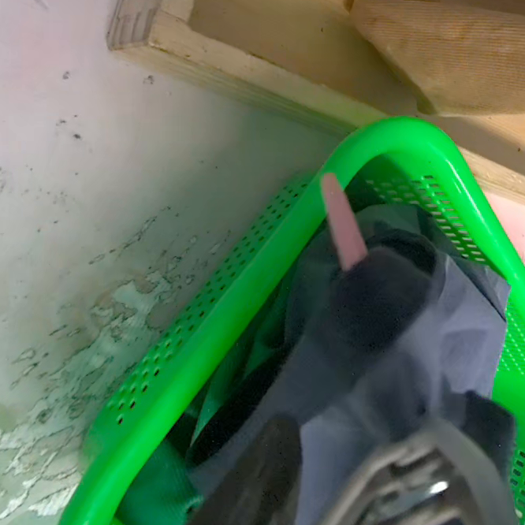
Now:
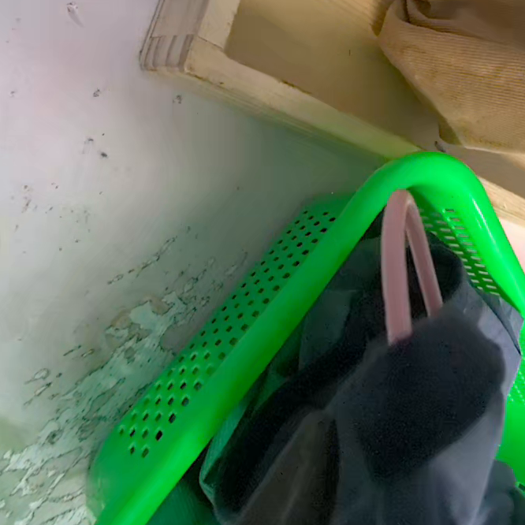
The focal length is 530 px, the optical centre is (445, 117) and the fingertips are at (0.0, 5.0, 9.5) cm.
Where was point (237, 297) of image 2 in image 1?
[220, 271]
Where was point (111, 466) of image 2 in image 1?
[101, 437]
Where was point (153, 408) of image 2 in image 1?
[140, 381]
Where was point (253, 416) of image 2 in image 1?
[238, 381]
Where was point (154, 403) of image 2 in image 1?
[141, 376]
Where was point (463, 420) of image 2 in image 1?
[415, 310]
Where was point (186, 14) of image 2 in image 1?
out of view
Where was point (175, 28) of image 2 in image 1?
[139, 6]
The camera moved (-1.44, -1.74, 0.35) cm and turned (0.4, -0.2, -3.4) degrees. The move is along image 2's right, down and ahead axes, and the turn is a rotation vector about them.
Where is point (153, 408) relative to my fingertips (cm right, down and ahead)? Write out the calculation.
In image 1: (140, 381)
Lens distortion: small
With the camera's turn undone = (140, 381) rotated by (-0.4, 0.2, 3.4) degrees = (126, 367)
Shift in y = 367 - 408 = -41 px
Pixels from centre = 367 - 117 = 250 px
Depth = (focal length * move down - pixels from centre * move ahead) / shift = (530 * (-1.74) - 250 * 0.35) / (-41) = (-922.2 - 87.5) / (-41) = -1009.7 / (-41) = 24.6 cm
Right of the camera: about -13.5 cm
Down from the camera: about 12.5 cm
Offset = (right, down, depth) - fingertips = (-13.5, 12.5, 24.6) - (0.0, 5.0, 9.5) = (-13.5, 7.5, 15.1) cm
Would the fingertips close on that exact spot? no
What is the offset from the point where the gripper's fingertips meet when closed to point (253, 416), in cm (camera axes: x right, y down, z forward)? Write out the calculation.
In image 1: (238, 381)
Lens distortion: small
With the camera's turn undone = (238, 381) rotated by (-0.4, 0.2, 3.4) degrees = (224, 373)
Shift in y = 373 - 416 = -43 px
Pixels from centre = 373 - 117 = 256 px
Depth = (focal length * move down - pixels from centre * move ahead) / shift = (530 * (-1.74) - 256 * 0.35) / (-43) = (-922.2 - 89.6) / (-43) = -1011.8 / (-43) = 23.5 cm
Right of the camera: about -8.5 cm
Down from the camera: about 12.3 cm
Offset = (right, down, depth) - fingertips = (-8.5, 12.3, 23.5) - (0.0, 5.0, 9.5) = (-8.5, 7.3, 14.0) cm
Would the fingertips close on that exact spot? no
